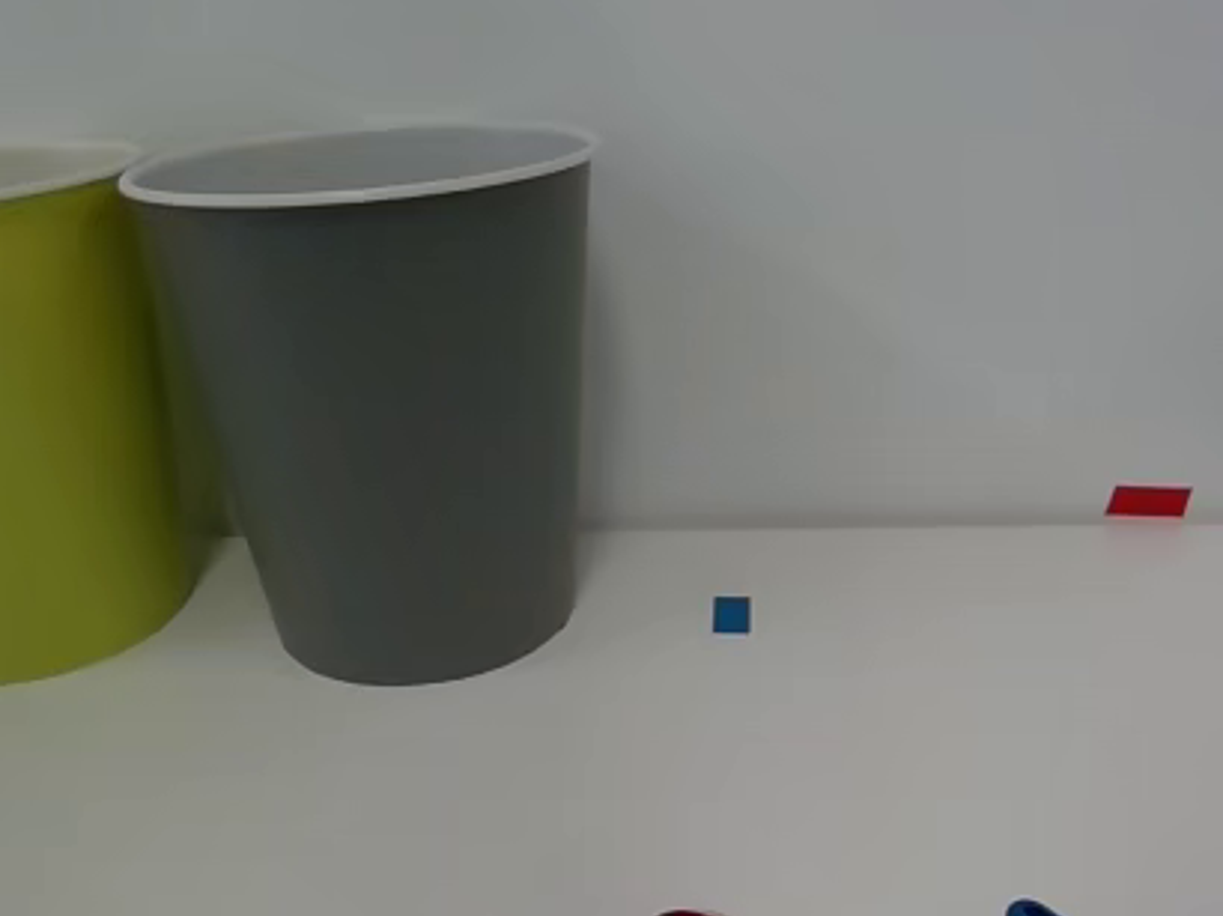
Report the longest visible dimension of the gray bin. In centimeters, please. Just the number.
28
Find the true width of the gray bin. In centimeters, please. Just the number.
17
Camera distance of the gray bin? In centimeters, please. Just the number.
47
